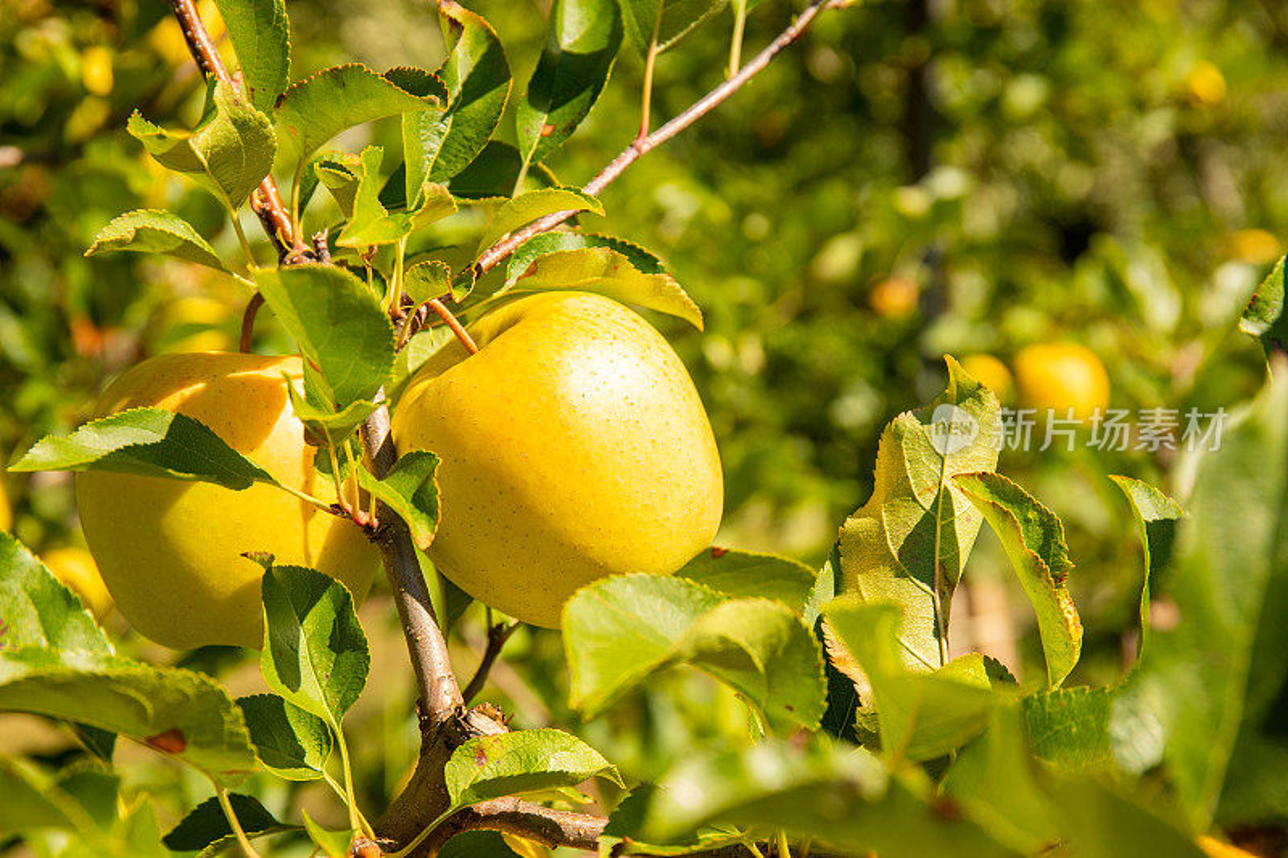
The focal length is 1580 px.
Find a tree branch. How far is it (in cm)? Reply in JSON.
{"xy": [488, 659], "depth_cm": 45.5}
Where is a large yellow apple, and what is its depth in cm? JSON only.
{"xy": [561, 453], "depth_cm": 39.9}
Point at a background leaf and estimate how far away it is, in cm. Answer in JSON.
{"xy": [148, 451], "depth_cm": 36.1}
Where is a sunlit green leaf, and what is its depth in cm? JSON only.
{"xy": [1034, 564], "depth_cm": 34.6}
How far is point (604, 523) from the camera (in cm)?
40.4
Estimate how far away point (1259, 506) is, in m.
0.262
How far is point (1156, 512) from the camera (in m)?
0.376
